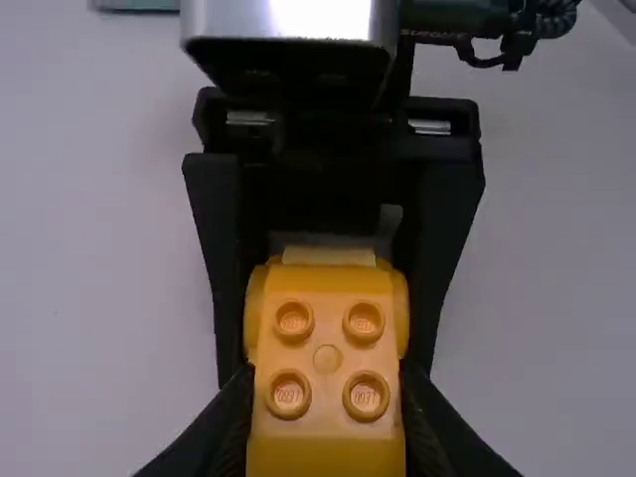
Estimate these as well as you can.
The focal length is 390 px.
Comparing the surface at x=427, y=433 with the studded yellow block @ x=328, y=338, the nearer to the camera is the surface at x=427, y=433.
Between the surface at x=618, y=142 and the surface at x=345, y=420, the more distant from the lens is the surface at x=618, y=142.
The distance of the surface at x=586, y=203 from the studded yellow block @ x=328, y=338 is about 18.7 centimetres.
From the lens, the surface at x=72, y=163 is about 22.2 centimetres away.
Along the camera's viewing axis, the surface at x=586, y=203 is 20.8 centimetres out.
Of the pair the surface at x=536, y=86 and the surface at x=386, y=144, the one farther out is the surface at x=536, y=86.
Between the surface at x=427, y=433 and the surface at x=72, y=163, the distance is 24.1 centimetres.
